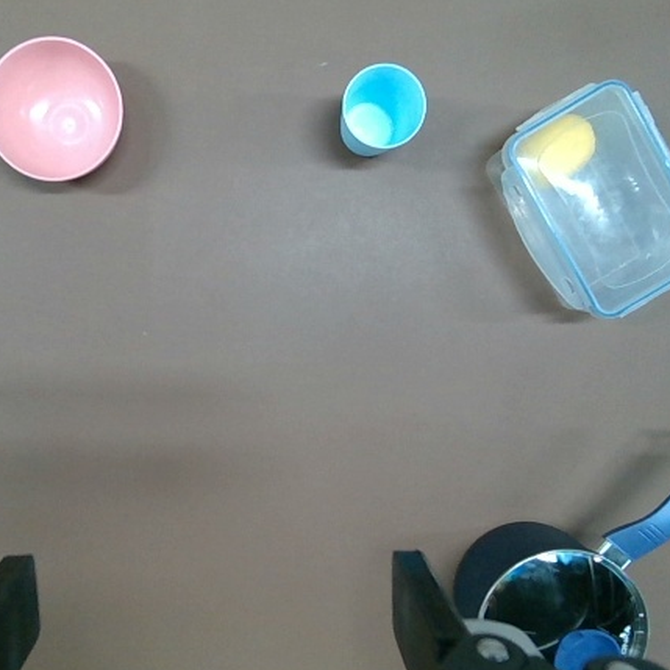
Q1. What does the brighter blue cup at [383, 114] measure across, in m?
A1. 0.082 metres

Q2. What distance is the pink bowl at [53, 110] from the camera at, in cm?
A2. 60.6 centimetres

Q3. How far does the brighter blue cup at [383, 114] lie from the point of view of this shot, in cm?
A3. 61.8 centimetres

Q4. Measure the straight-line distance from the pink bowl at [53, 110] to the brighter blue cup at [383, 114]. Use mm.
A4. 335 millimetres

